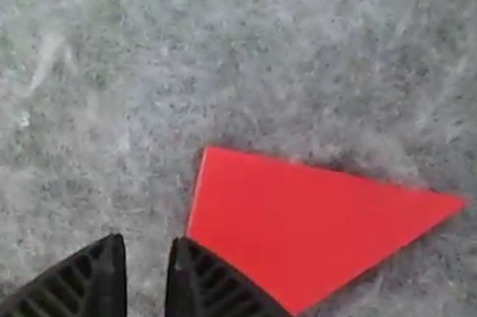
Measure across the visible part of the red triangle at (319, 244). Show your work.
True span: about 3.6 cm
Opposite edges: (306, 307), (335, 170)
Apparent span = sqrt((335 - 306)^2 + (307 - 170)^2) = 140 px
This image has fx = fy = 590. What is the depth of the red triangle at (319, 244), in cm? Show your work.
Depth = focal length * true span / apparent span = 590 * 3.6 / 140 = 15.2 cm
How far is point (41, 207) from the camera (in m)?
0.163
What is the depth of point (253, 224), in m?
0.152
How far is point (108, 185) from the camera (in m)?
0.163
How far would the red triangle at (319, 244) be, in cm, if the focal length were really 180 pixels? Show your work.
Depth = focal length * true span / apparent span = 180 * 3.6 / 140 = 4.6 cm
